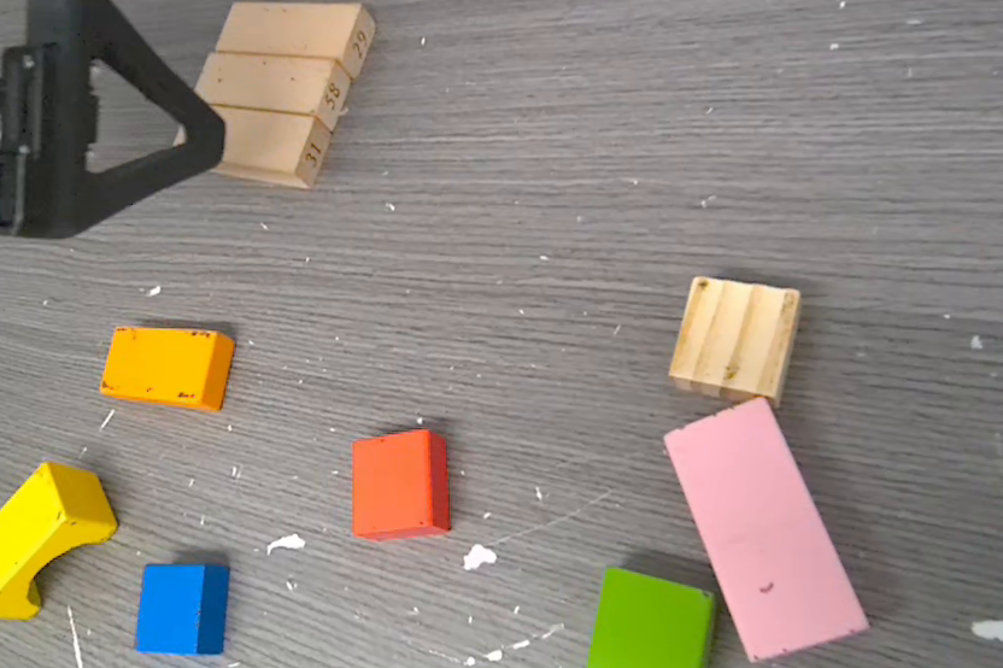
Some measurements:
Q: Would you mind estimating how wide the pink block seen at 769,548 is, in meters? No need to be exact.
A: 0.03
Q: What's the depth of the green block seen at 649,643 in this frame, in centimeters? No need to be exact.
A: 22
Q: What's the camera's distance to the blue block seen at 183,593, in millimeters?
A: 292
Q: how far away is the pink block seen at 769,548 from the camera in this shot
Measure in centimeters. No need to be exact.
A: 21
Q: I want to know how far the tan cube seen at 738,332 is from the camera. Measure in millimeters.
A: 229
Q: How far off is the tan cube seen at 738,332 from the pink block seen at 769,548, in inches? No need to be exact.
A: 2
